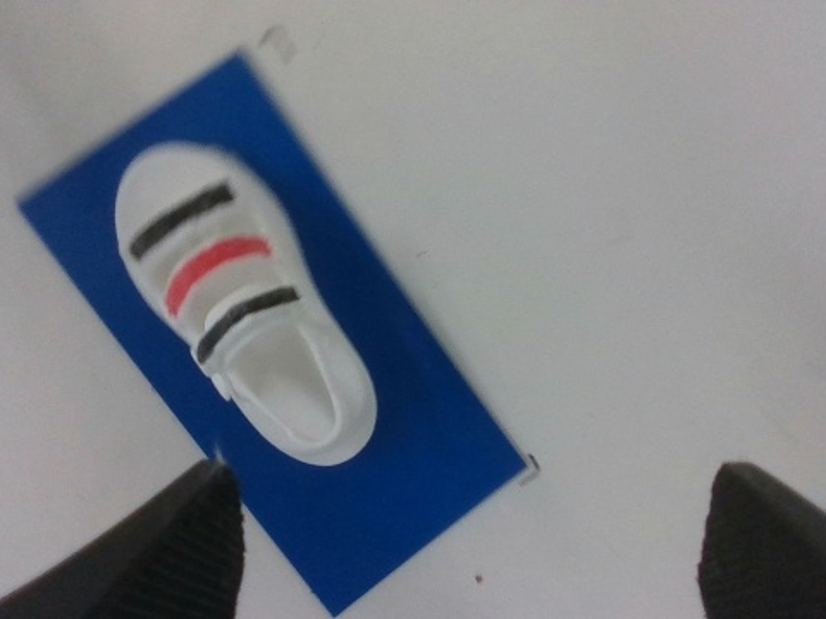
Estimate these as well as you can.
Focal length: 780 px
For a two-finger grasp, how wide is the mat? 0.098 metres
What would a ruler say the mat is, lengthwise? 0.195 metres
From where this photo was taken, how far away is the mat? 0.307 metres
